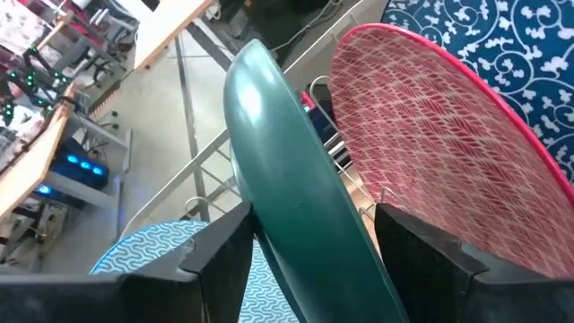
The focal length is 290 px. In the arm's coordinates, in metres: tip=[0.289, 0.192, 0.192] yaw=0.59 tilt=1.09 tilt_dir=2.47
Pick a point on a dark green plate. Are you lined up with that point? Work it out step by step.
Dark green plate: pixel (296, 193)
Spot straight below the gripper: (316, 214)
Offset right in the picture ≈ 0.006 m, after correcting for the viewing angle (in raw pixels, the point is left of the landing spot)
Offset up in the picture ≈ -0.007 m, after correcting for the viewing angle (in raw pixels, the point is above the landing spot)
Picture right, in the arm's axes = (cos(yaw), sin(yaw)) = (cos(0.59), sin(0.59)) = (0.831, 0.556)
Picture up, in the arm's axes = (-sin(yaw), cos(yaw)) = (-0.556, 0.831)
Move = offset right × picture right + offset up × picture up = 0.006 × (0.831, 0.556) + (-0.007) × (-0.556, 0.831) = (0.009, -0.002) m
Target = tip + move = (0.289, 0.192) + (0.009, -0.002) = (0.298, 0.190) m
Length of the move = √(0.009² + (-0.002)²) = 0.009 m
Lined up (within 0.02 m)? 0.009 < 0.02, so yes
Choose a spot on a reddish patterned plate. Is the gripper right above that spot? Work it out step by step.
Reddish patterned plate: pixel (430, 135)
Spot straight below the gripper: (316, 214)
Offset right in the picture ≈ 0.050 m
Offset up in the picture ≈ 0.068 m
Picture right, in the arm's axes = (cos(yaw), sin(yaw)) = (cos(0.59), sin(0.59)) = (0.831, 0.556)
Picture up, in the arm's axes = (-sin(yaw), cos(yaw)) = (-0.556, 0.831)
Move = offset right × picture right + offset up × picture up = 0.050 × (0.831, 0.556) + 0.068 × (-0.556, 0.831) = (0.004, 0.084) m
Target = tip + move = (0.289, 0.192) + (0.004, 0.084) = (0.293, 0.276) m
Length of the move = √(0.004² + 0.084²) = 0.084 m
Lined up (within 0.02 m)? 0.084 ≥ 0.02, so no
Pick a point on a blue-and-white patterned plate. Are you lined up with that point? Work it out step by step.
Blue-and-white patterned plate: pixel (502, 54)
Spot straight below the gripper: (316, 214)
Offset right in the picture ≈ 0.100 m
Offset up in the picture ≈ 0.099 m
Picture right, in the arm's axes = (cos(yaw), sin(yaw)) = (cos(0.59), sin(0.59)) = (0.831, 0.556)
Picture up, in the arm's axes = (-sin(yaw), cos(yaw)) = (-0.556, 0.831)
Move = offset right × picture right + offset up × picture up = 0.100 × (0.831, 0.556) + 0.099 × (-0.556, 0.831) = (0.028, 0.138) m
Target = tip + move = (0.289, 0.192) + (0.028, 0.138) = (0.317, 0.330) m
Length of the move = √(0.028² + 0.138²) = 0.141 m
Lined up (within 0.02 m)? 0.141 ≥ 0.02, so no
